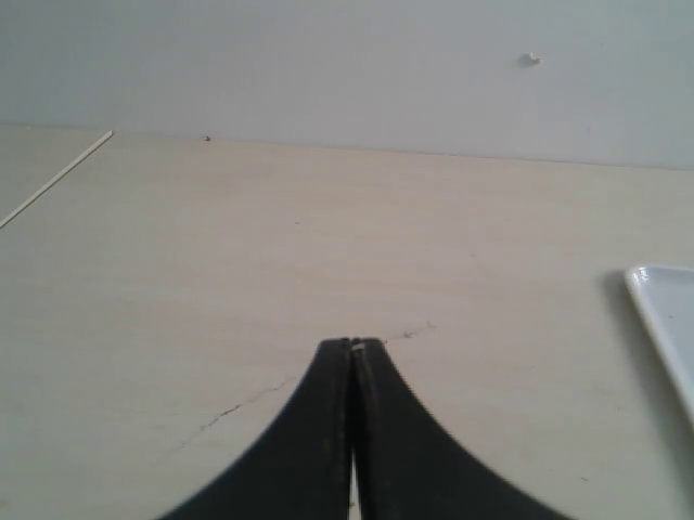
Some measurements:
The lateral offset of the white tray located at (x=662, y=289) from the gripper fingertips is 26 centimeters to the right.
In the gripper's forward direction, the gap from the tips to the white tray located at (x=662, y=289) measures 30 centimeters.
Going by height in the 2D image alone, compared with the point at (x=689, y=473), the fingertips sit higher.
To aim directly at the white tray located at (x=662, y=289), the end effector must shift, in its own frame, down.
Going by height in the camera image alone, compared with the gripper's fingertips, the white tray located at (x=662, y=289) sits higher.
